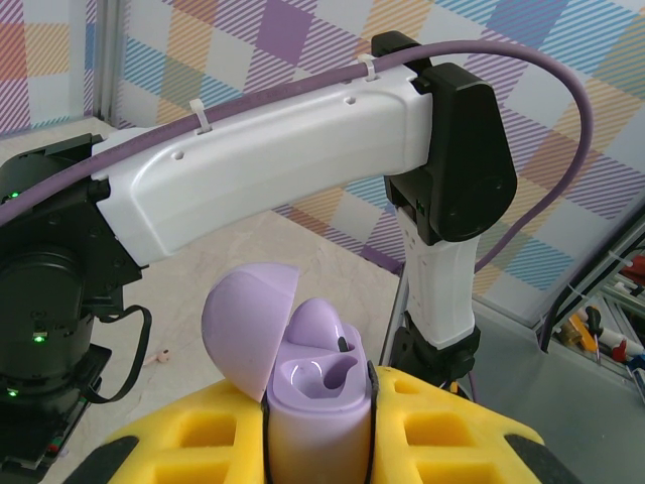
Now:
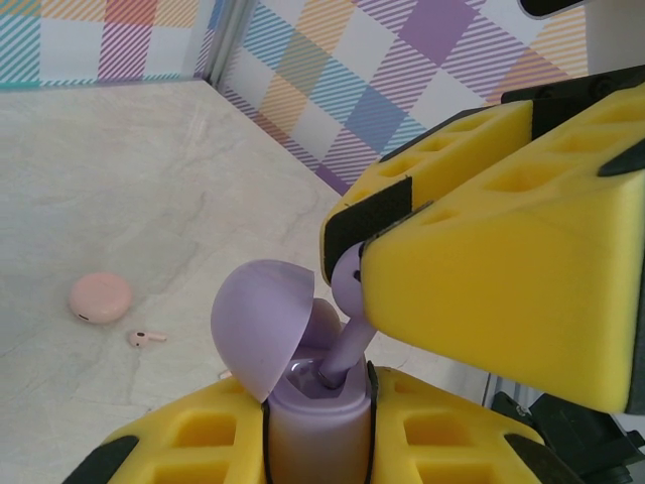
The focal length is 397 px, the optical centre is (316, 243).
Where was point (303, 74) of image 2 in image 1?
[185, 94]
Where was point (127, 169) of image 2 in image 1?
hidden
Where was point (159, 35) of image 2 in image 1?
[37, 85]
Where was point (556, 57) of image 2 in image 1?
hidden
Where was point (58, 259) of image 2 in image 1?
out of view
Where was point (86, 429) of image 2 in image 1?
hidden
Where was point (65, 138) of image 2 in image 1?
out of view
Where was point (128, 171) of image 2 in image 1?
hidden
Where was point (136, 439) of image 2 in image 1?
on the gripper
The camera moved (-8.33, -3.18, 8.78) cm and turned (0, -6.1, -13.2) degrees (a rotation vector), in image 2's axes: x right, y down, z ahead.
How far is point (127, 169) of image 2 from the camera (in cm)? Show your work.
Same point in image 1: hidden, so can't triangulate
Depth ≈ 50.0 cm
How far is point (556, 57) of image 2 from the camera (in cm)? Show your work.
Same point in image 1: hidden, so can't triangulate
Depth ≈ 55.1 cm
